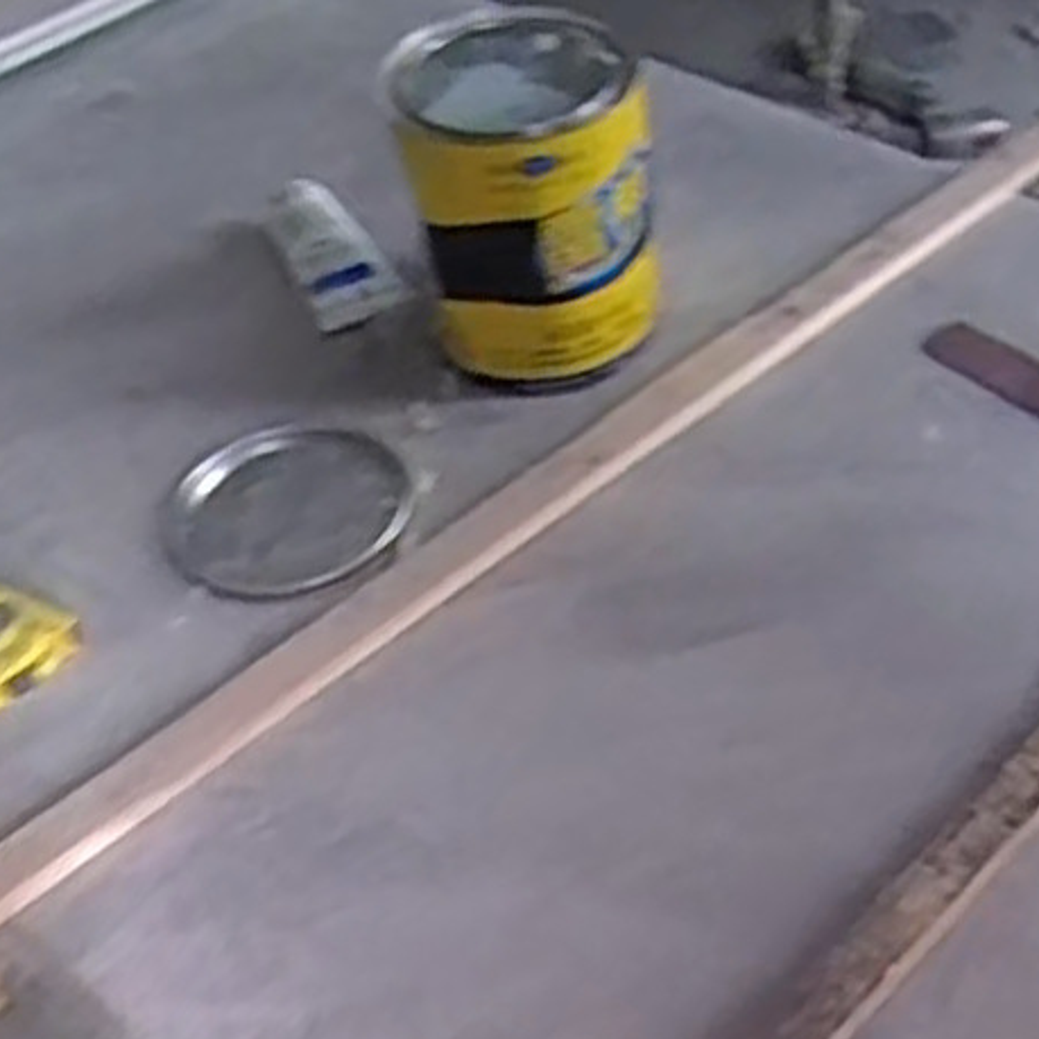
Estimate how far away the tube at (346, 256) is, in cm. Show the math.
Endpoints: (291, 179), (370, 320)
True span ≈ 10.7 cm
Span in the image = √((370 - 291)² + (320 - 179)²) = 162 px
Focal length ≈ 1500 px
Depth = focal length · true span / span in the image = 1500 · 10.7 / 162 = 99.1 cm
